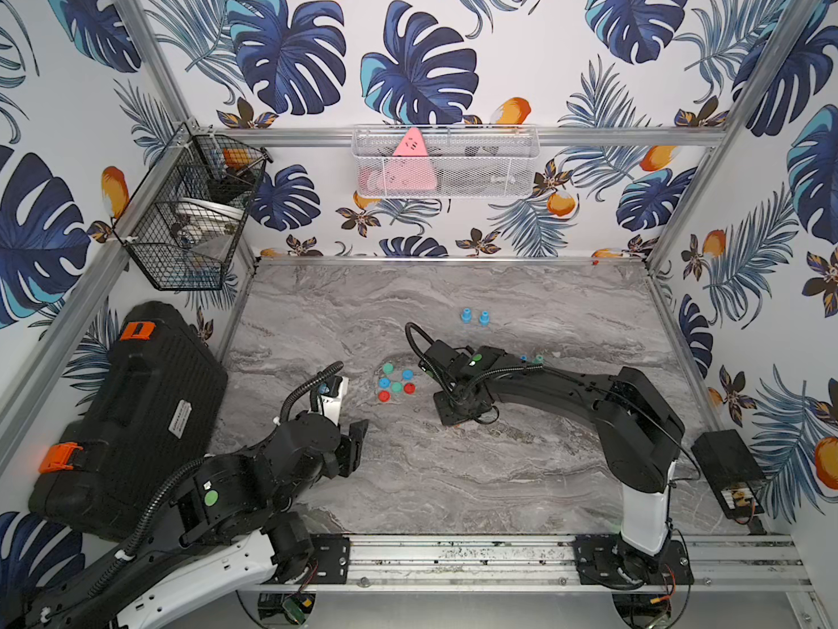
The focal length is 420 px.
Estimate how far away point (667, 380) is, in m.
0.999
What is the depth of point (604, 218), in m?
1.164
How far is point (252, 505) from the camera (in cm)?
46.1
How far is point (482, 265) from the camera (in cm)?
127.0
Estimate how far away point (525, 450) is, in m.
0.895
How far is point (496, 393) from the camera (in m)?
0.632
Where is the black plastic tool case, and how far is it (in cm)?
(156, 413), 72.9 cm
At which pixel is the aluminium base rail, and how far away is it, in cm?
(379, 561), 77.3 cm
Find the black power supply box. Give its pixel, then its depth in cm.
(722, 456), 81.9 cm
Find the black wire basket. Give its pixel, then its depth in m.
(184, 230), 0.847 m
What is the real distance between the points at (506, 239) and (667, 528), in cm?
80.6
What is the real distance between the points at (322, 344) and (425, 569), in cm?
55.1
